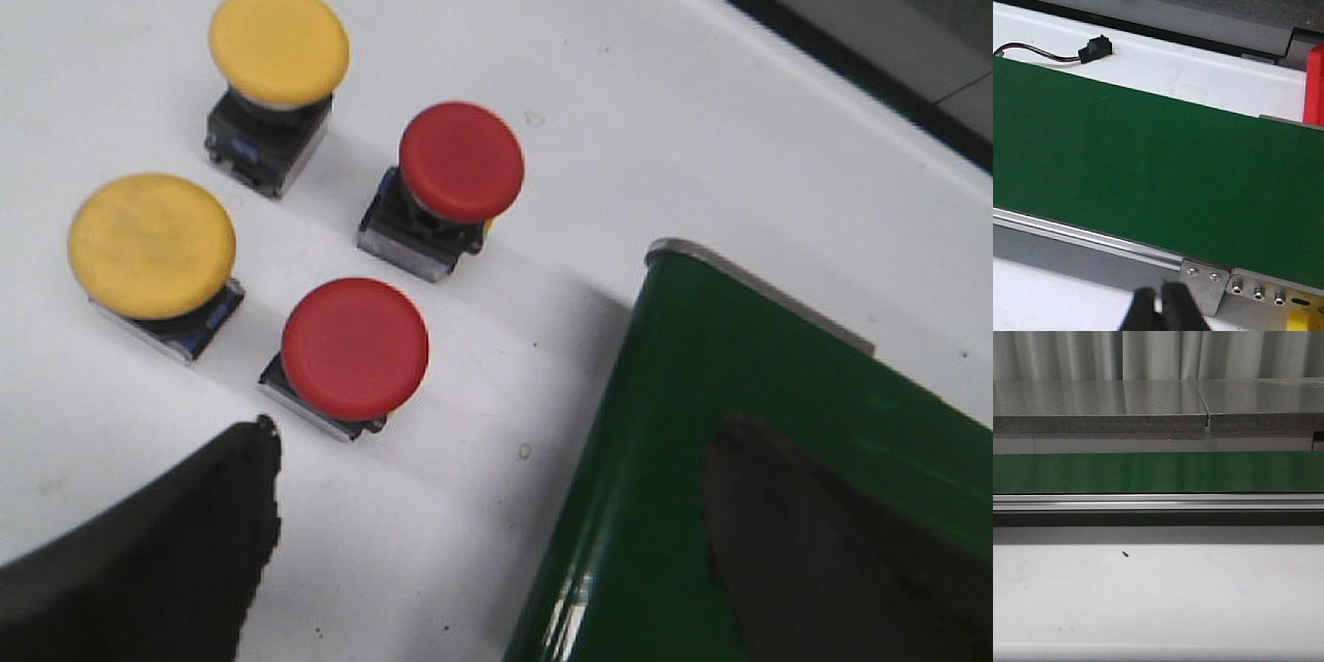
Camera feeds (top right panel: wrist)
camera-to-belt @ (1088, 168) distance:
378 millimetres
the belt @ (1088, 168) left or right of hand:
left
